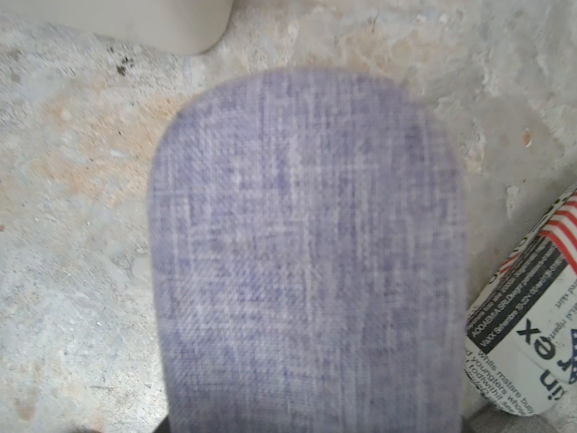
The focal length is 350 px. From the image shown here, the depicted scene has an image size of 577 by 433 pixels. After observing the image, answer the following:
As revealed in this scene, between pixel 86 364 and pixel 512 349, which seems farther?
pixel 86 364

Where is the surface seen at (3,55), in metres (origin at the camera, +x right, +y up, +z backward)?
(-0.168, 0.089, -0.218)

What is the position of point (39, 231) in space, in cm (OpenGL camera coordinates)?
(-14.4, -0.8, -21.1)

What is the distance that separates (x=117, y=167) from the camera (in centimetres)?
21.6

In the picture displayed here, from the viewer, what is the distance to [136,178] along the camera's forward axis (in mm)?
216

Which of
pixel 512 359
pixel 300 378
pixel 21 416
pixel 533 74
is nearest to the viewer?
pixel 300 378

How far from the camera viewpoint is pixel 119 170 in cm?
21.6

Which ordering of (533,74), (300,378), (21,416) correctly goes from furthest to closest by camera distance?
1. (533,74)
2. (21,416)
3. (300,378)

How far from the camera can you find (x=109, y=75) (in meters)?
0.22

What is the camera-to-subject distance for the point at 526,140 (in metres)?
0.23

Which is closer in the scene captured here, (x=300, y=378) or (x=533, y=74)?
(x=300, y=378)

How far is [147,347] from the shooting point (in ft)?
0.68

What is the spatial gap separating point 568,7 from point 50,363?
15.71 inches

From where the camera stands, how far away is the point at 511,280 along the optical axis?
0.628ft

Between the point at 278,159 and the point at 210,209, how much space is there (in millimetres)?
14

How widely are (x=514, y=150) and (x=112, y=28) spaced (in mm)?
258

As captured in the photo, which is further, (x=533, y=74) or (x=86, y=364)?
(x=533, y=74)

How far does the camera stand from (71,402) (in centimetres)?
20.4

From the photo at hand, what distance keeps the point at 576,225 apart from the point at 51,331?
12.10 inches

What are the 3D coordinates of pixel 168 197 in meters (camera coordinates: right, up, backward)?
(-0.021, 0.003, -0.062)

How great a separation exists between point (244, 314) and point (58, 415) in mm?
206

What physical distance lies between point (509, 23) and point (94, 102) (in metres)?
0.28

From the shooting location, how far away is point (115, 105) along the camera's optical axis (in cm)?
21.9
